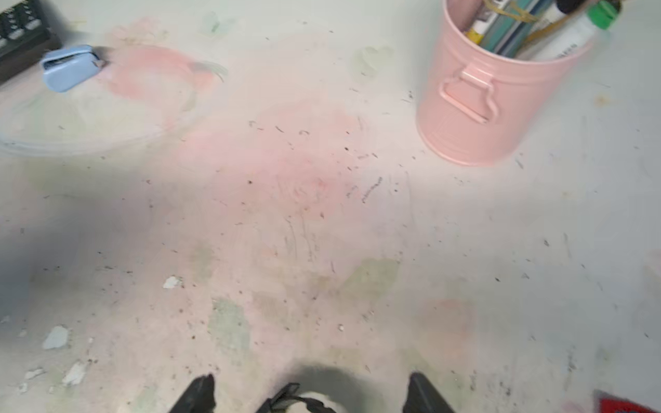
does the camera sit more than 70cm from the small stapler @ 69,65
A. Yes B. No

B. No

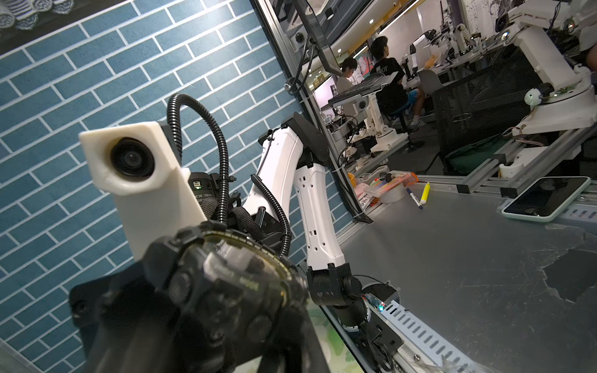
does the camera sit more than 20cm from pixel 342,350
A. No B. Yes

B. Yes

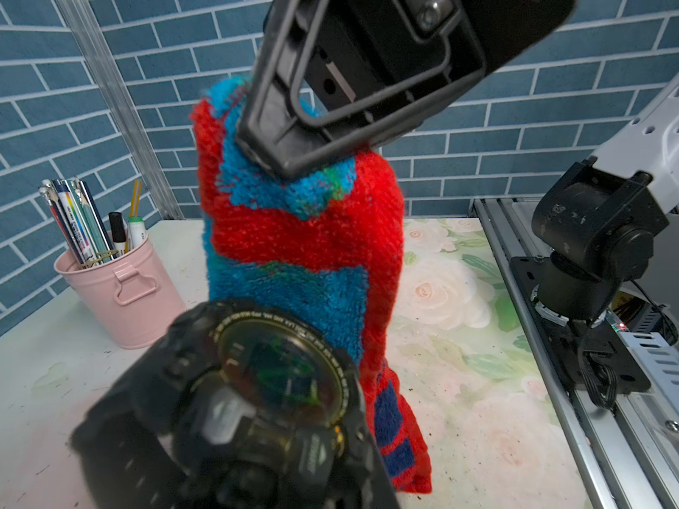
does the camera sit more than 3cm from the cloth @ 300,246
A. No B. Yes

B. Yes

